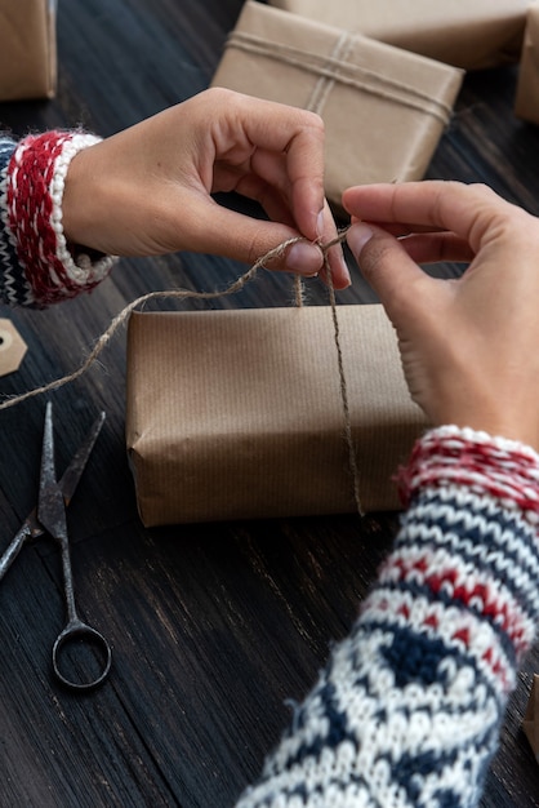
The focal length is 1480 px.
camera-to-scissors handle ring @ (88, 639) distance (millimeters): 701
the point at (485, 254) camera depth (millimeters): 621
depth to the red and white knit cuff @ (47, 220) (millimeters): 708
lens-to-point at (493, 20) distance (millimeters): 891
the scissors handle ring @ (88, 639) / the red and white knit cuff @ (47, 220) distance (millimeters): 201
